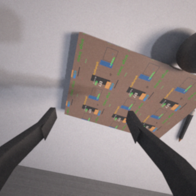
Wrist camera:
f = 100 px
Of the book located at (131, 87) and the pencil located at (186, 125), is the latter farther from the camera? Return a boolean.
true
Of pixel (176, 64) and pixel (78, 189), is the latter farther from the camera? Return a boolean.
true
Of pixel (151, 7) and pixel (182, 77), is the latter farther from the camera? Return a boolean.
true
